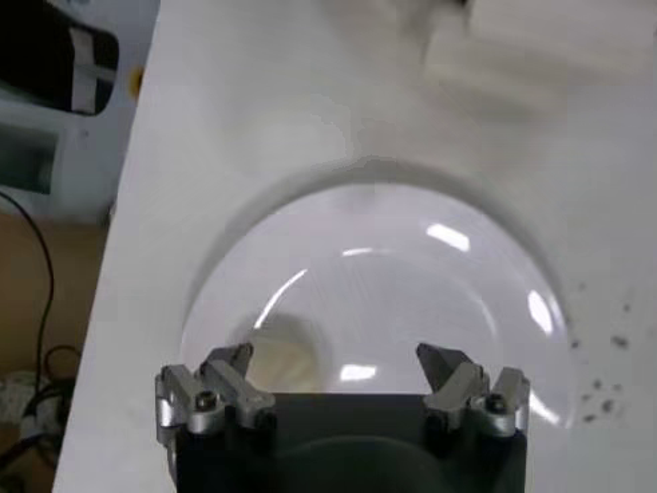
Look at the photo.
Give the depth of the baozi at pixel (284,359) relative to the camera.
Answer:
0.331 m
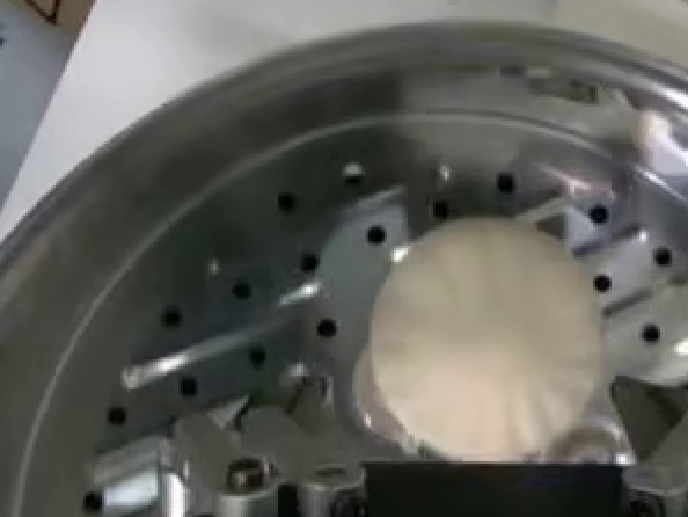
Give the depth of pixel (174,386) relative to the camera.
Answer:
0.264 m
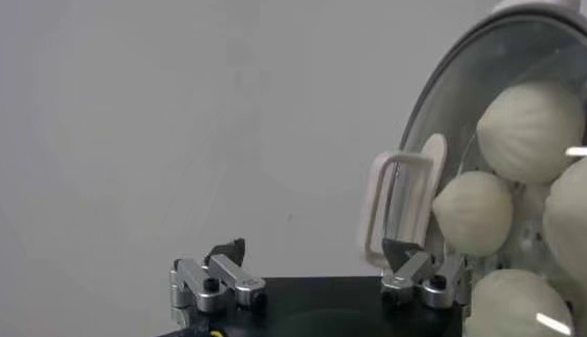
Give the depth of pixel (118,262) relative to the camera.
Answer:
0.581 m
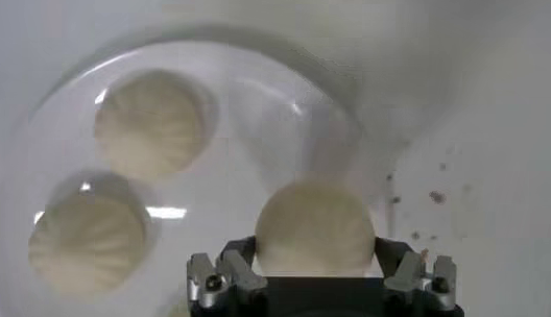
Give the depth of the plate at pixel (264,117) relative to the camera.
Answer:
0.292 m
